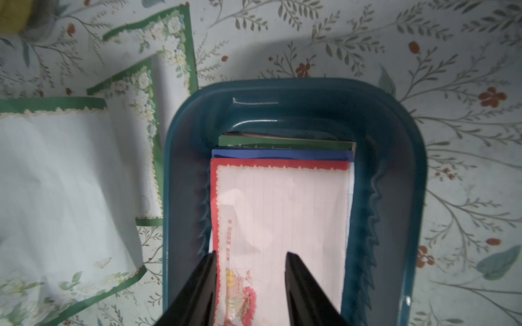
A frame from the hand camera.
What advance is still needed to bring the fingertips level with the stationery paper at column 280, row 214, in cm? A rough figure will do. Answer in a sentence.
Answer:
For the fingertips to be even with the stationery paper at column 280, row 214, the arm must advance 7 cm.
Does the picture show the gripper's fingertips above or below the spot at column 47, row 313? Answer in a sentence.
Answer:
In the picture, the gripper's fingertips are above the spot at column 47, row 313.
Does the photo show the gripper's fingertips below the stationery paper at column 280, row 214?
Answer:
Yes.
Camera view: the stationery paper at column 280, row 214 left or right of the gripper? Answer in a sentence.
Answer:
The lateral correction needed for the stationery paper at column 280, row 214 is to the right.
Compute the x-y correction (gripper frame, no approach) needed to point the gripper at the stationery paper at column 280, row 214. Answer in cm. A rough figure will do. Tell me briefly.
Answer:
Go 2 cm to the right and 3 cm down.
